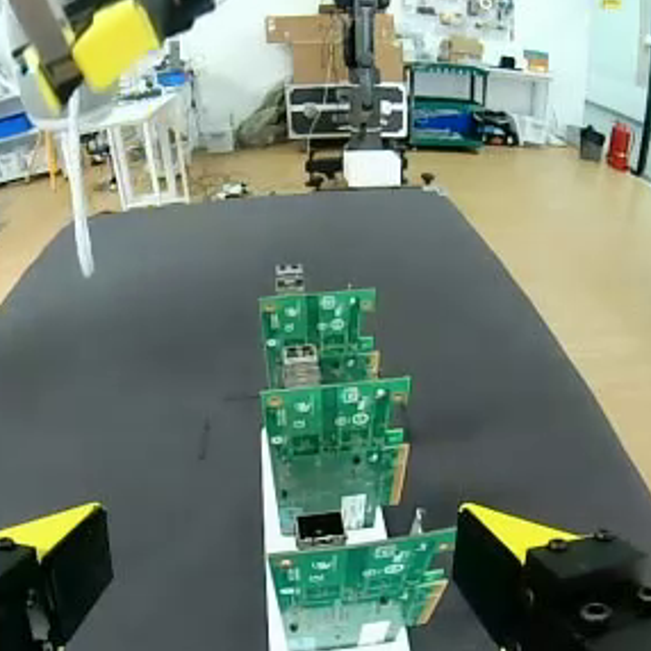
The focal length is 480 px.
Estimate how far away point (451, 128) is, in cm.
359.0
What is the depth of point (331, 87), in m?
3.30
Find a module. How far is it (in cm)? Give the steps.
Position in the image: (338, 451)
Opposite edges: (272, 463), (408, 449)
Size in the image = √((408 - 272)² + (463 - 449)²) = 137 px
Real size ≈ 6.8 cm
Distance = focal length · real size / size in the image = 480 · 6.8 / 137 = 23.8 cm
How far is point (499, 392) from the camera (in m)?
0.40
